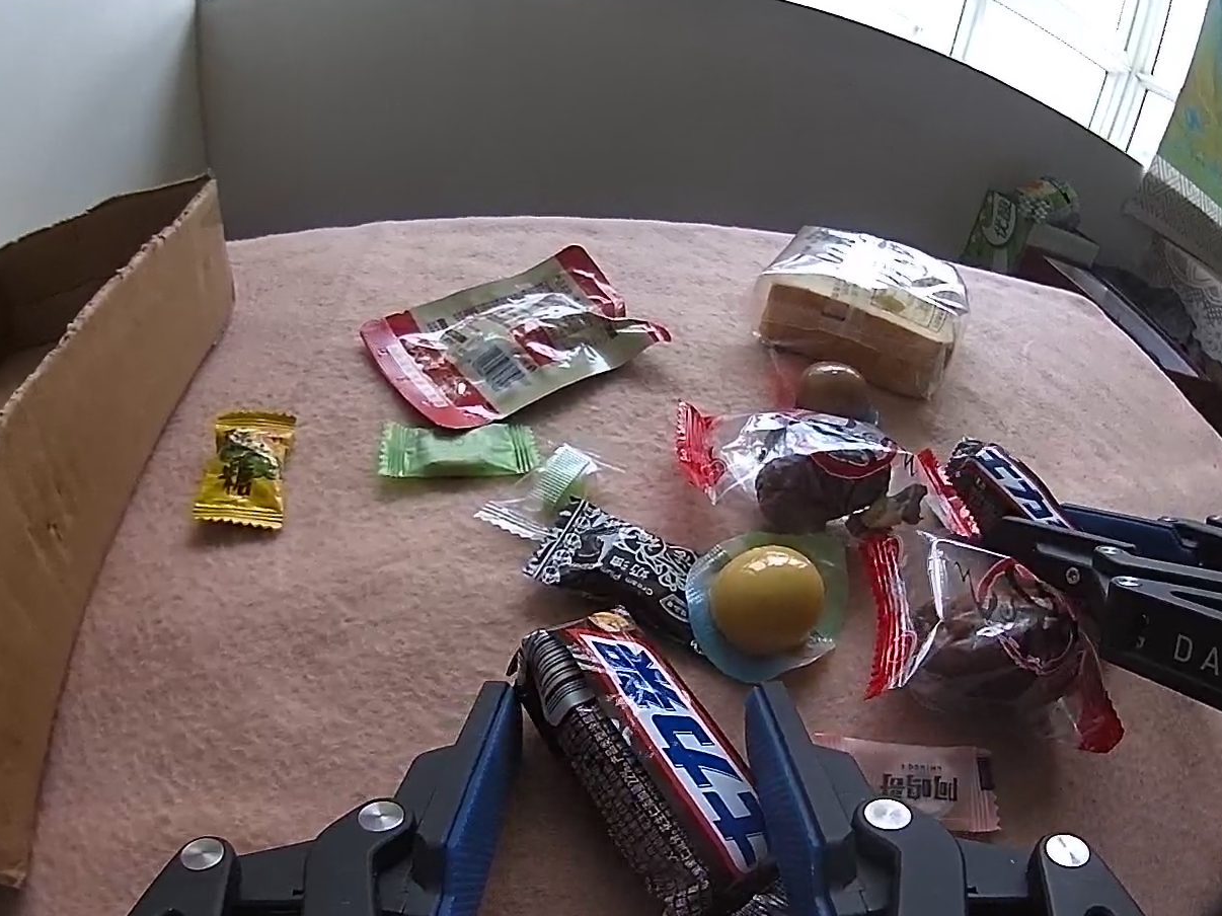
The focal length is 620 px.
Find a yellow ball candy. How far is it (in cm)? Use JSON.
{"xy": [766, 591], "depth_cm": 13.9}
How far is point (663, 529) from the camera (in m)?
0.171
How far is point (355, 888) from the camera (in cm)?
6.1
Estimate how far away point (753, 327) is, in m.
0.260
